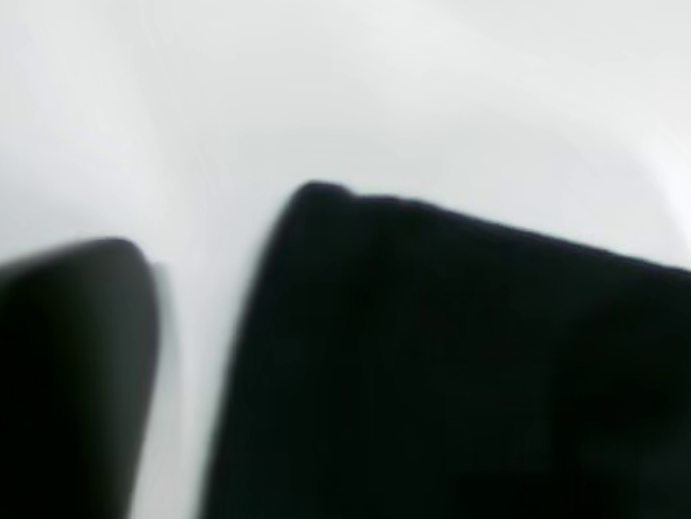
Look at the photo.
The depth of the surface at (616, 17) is 13.1 cm.
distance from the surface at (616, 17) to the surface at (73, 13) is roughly 7.8 cm
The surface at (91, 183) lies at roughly 13.1 cm from the camera.
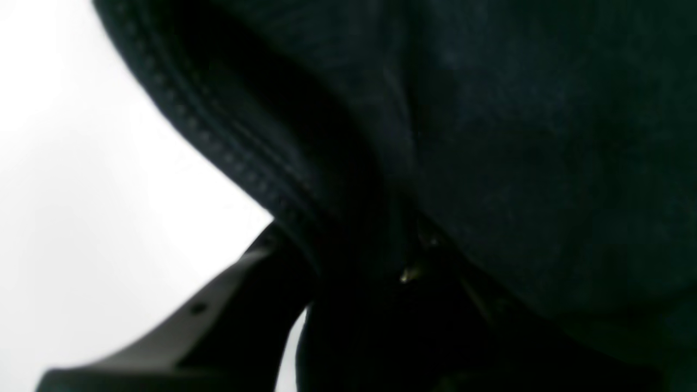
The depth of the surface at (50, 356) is 22.1 cm.
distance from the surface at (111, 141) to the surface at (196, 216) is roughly 6.3 cm
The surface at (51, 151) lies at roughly 17.0 cm from the camera.
